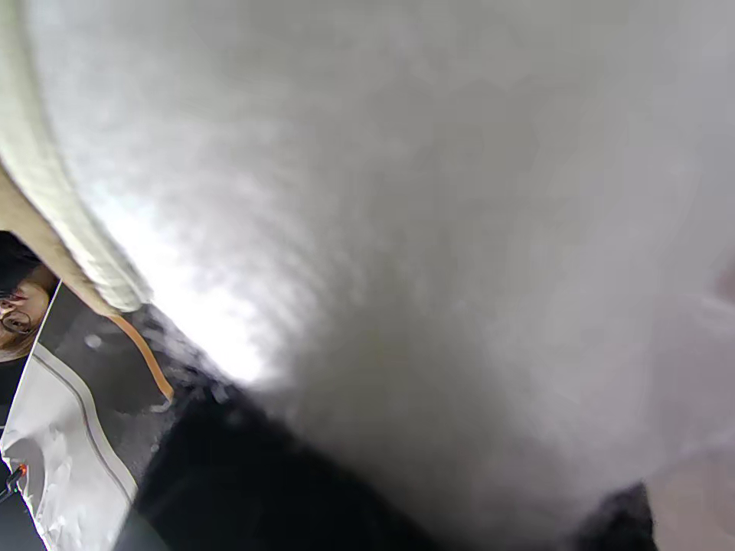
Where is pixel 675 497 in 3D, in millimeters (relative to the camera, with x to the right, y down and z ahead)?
(295, 212, 367)

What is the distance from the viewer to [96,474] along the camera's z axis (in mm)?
845

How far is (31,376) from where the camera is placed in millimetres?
1049

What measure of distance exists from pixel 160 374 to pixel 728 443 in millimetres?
853

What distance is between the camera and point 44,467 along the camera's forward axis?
95.4 centimetres

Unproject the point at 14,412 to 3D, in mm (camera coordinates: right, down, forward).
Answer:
(-856, 334, 1061)

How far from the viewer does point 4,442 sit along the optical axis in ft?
3.501

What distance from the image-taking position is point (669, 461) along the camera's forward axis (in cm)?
37.5

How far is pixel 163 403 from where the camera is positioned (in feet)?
2.568

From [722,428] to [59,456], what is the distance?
117.5 cm

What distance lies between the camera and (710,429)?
1.201 ft

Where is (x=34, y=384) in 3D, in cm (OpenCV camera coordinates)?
(-78.8, 26.0, 103.5)

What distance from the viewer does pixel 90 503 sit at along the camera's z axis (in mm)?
838

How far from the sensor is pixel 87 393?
91.7 centimetres

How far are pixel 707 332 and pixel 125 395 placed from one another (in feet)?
3.116

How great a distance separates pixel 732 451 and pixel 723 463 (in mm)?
14
